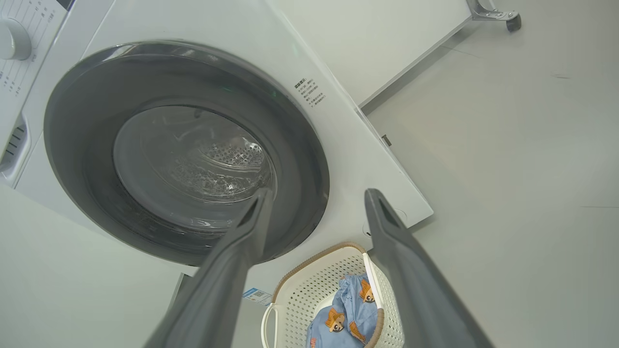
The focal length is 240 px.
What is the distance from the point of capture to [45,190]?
16.31 inches

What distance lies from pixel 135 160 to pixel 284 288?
1.400ft

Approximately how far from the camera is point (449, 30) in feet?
2.886

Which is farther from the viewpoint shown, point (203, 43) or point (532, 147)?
point (532, 147)

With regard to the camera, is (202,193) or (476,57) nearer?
(202,193)

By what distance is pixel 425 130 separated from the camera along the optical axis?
0.744m

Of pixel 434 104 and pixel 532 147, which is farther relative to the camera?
pixel 434 104

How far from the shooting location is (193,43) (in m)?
0.313

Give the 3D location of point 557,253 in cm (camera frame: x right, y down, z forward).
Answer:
(41.3, 10.4, 37.2)

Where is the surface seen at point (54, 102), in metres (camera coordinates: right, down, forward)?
(-0.336, -0.116, 0.300)

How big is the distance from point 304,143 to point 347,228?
25.5 centimetres

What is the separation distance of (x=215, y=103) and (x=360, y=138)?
0.779ft

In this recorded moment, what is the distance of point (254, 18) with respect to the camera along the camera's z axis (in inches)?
11.94

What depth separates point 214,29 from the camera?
307 mm

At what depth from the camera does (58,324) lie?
36.83 inches

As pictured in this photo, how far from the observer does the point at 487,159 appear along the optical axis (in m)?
0.549

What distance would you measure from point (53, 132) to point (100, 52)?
0.156 metres
